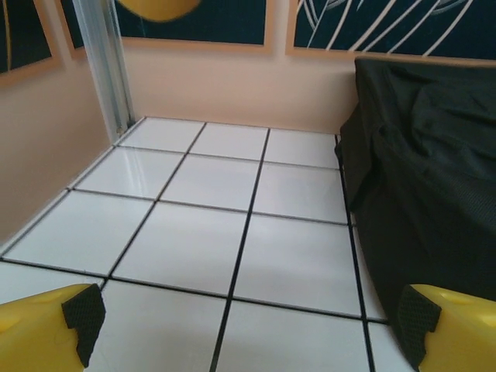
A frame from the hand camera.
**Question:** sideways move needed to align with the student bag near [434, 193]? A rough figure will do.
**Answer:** right by 0.11 metres

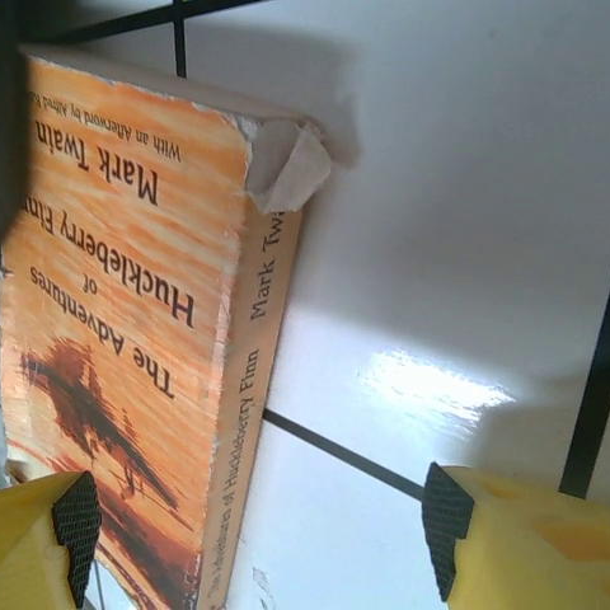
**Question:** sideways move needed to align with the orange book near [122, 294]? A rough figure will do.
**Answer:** left by 0.04 metres

